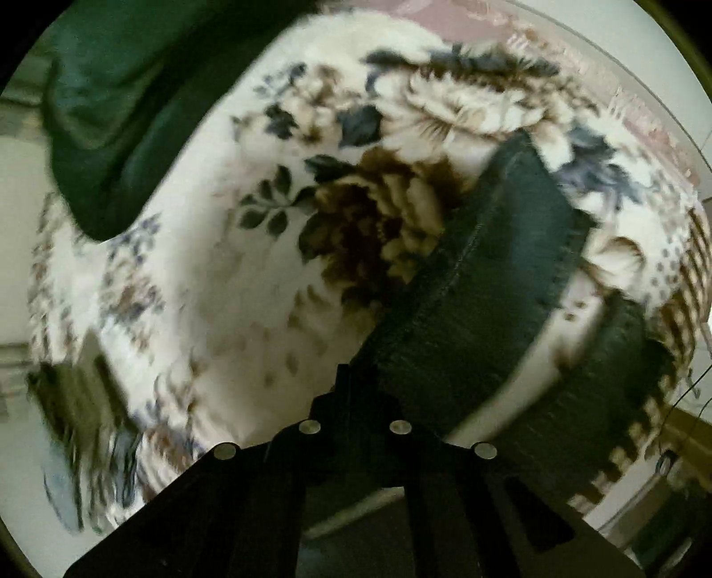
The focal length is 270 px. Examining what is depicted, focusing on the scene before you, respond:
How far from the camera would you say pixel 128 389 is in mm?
122

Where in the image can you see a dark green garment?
(134, 111)

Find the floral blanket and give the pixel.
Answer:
(223, 276)

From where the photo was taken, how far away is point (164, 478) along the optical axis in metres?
0.118

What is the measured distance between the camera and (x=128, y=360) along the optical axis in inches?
4.80

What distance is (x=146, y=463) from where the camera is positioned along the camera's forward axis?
0.123m

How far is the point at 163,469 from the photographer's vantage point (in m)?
0.117

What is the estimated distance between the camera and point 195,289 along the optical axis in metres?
0.117

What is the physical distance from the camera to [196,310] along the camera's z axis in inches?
4.55
